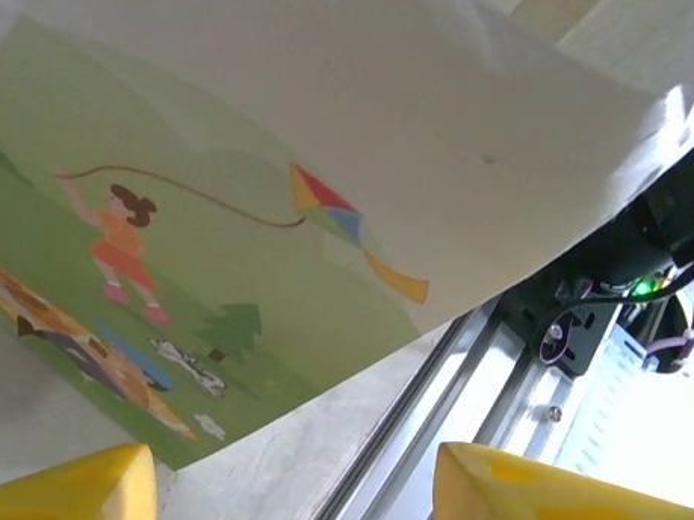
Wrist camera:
1. From the camera, how far is point x=635, y=123?
Roughly 6.5 centimeters from the viewpoint.
2. What's the camera depth reading for point x=103, y=399?
About 26.1 centimeters.
3. How long would a straight line from point x=629, y=272 to point x=610, y=380 be?
Just about 7.5 centimeters.
4. Where along the depth axis is point x=610, y=369, counting from the camera?
Point x=610, y=369 sits about 42.2 centimeters away.
5. How far apart are point x=610, y=369 and point x=682, y=349 in real space, point to point?
That's roughly 7.6 centimeters.
